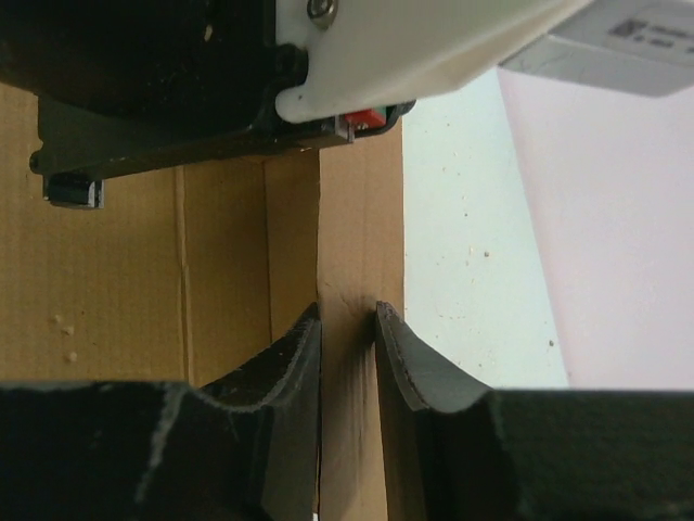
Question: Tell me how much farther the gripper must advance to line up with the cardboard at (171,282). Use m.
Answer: 0.028

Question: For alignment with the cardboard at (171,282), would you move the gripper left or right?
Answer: left

